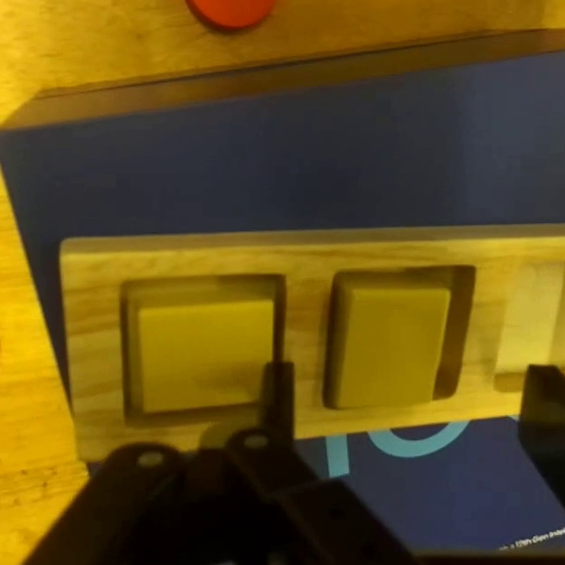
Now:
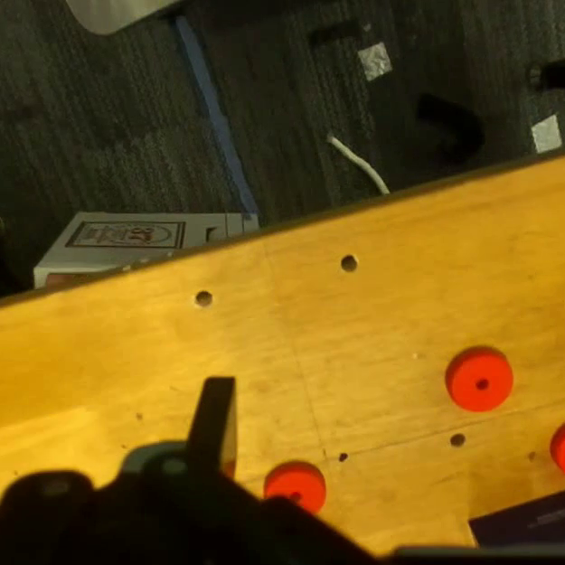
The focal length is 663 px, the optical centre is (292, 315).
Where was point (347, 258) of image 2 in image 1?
out of view
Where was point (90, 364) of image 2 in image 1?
out of view
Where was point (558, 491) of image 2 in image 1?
[193, 69]
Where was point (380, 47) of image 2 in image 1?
out of view
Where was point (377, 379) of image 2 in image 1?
out of view
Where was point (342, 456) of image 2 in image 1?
out of view
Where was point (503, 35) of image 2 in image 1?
out of view
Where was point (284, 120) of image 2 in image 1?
out of view
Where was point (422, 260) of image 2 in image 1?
out of view
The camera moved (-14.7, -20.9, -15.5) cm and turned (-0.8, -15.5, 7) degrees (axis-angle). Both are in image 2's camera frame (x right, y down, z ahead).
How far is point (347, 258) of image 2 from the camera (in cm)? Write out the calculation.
Match in image 1: out of view, so can't triangulate
Estimated depth ~ 35.1 cm
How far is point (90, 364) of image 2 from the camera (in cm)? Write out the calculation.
Match in image 1: out of view, so can't triangulate
Estimated depth ~ 36.5 cm
